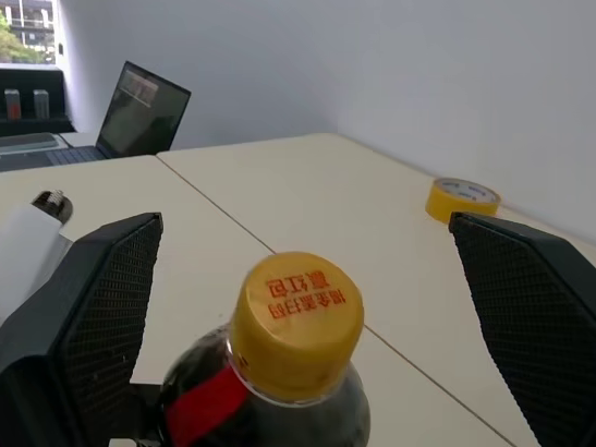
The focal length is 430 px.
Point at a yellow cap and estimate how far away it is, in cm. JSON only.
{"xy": [295, 327], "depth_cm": 8.5}
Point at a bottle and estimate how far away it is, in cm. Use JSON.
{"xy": [269, 381], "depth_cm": 8.8}
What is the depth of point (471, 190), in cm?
56.9
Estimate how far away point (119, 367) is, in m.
0.07
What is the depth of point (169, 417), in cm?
10.8
